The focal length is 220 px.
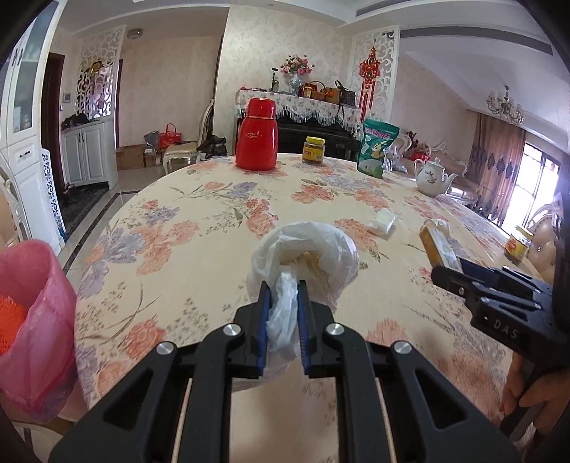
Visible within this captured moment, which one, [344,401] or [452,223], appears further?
[452,223]

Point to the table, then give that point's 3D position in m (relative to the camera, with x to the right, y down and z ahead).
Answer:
[200, 228], at (-0.138, -0.010, 0.341)

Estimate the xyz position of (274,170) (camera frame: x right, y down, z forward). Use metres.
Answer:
(-0.033, -0.210, 0.697)

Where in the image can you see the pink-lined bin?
(32, 321)

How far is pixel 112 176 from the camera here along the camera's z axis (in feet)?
7.64

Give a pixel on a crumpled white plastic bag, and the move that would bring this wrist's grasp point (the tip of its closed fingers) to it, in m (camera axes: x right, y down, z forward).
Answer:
[306, 256], offset (0.012, -0.023, -0.014)

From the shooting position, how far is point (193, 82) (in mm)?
2873

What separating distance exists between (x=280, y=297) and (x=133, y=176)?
3634 millimetres

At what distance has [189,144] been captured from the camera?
2672mm

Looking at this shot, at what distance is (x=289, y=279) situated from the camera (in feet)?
0.35

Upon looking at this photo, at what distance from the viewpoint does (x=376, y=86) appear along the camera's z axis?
2.06m

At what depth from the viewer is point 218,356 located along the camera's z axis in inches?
2.42

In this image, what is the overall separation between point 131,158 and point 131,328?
4017mm

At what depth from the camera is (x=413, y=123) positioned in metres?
3.19

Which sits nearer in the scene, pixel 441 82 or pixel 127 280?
pixel 127 280

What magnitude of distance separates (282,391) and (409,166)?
358.4 centimetres

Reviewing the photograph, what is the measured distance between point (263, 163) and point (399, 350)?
26.31 inches

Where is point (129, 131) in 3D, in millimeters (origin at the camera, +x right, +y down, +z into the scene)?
(-2781, -1851, 2896)

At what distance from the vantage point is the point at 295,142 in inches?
93.04

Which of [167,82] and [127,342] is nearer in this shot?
[127,342]
